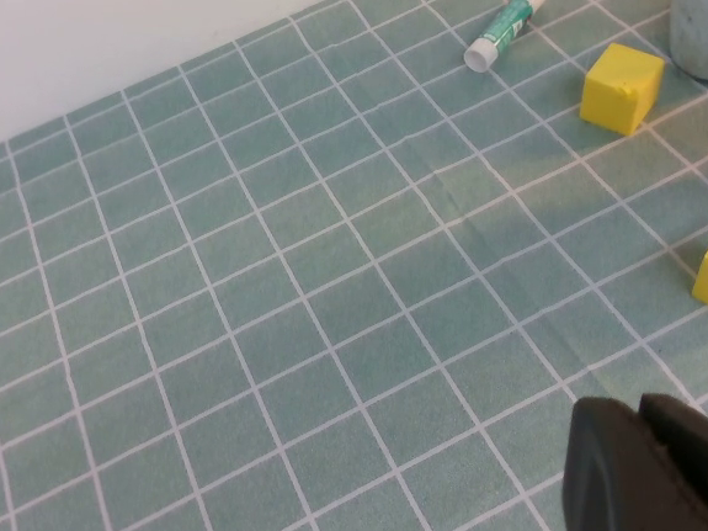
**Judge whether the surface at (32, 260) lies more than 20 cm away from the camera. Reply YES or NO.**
YES

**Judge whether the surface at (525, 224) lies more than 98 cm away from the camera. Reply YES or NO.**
NO

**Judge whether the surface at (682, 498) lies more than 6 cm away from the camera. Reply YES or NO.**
YES

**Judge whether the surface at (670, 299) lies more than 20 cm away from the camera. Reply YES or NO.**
YES

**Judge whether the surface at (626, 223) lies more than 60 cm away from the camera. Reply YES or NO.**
NO

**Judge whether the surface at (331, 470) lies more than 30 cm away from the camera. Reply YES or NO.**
YES

